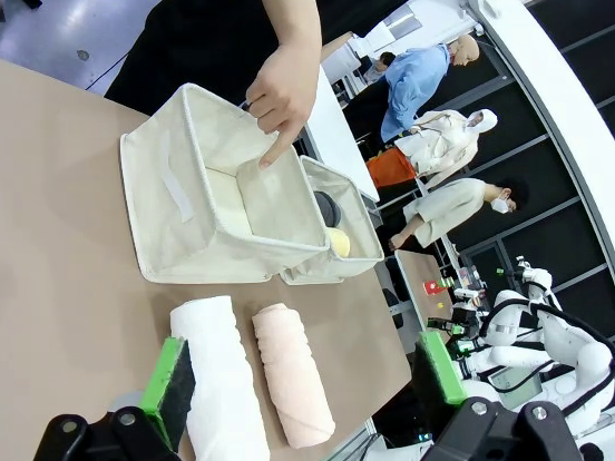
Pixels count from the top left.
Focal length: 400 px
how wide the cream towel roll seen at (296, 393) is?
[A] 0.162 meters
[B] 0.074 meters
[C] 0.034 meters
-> B
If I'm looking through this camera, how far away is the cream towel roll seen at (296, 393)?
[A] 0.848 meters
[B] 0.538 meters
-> B
